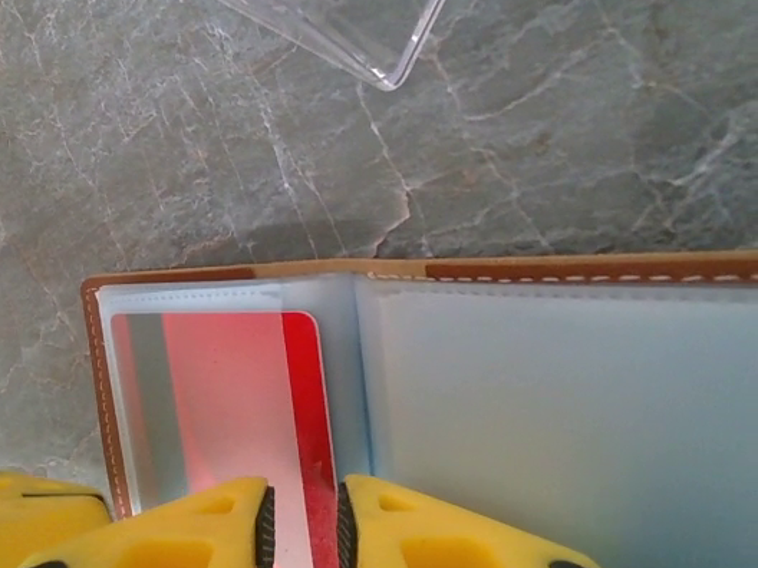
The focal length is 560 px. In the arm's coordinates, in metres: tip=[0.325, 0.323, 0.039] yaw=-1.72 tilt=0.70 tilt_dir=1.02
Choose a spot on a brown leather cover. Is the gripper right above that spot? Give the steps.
Brown leather cover: pixel (721, 266)
Spot straight below the gripper: (329, 483)
Gap right in the image: about 0.051 m
Gap up in the image: about 0.042 m
Image right, in the arm's axes = (cos(yaw), sin(yaw)) = (cos(-1.72), sin(-1.72)) = (-0.149, -0.989)
Image up, in the arm's axes = (-sin(yaw), cos(yaw)) = (0.989, -0.149)
Move = gap right * image right + gap up * image up = 0.051 * (-0.149, -0.989) + 0.042 * (0.989, -0.149) = (0.034, -0.057) m
Goal = tip + move = (0.325, 0.323) + (0.034, -0.057) = (0.359, 0.266) m
Distance to move = sqrt(0.034^2 + (-0.057)^2) = 0.066 m
Lined up (within 0.02 m)? 0.066 >= 0.02, so no
